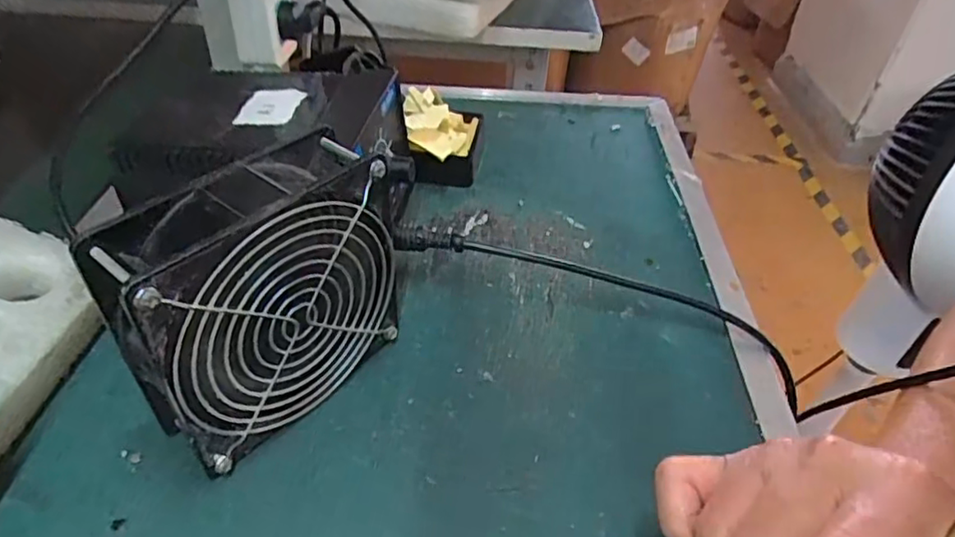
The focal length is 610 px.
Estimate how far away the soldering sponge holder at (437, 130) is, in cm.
45.7
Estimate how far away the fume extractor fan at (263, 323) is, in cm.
27.9
